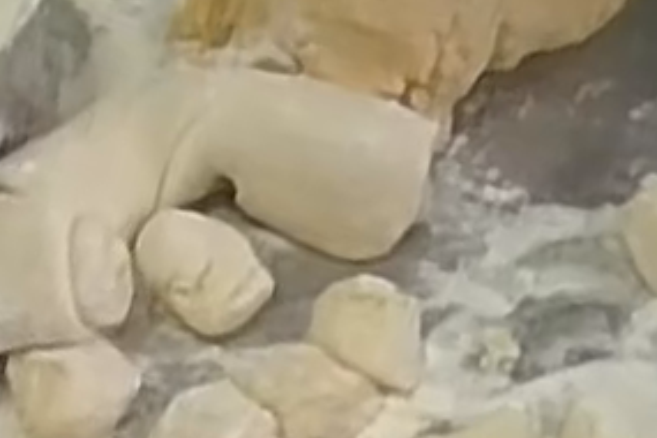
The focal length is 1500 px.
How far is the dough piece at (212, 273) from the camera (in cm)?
59.6
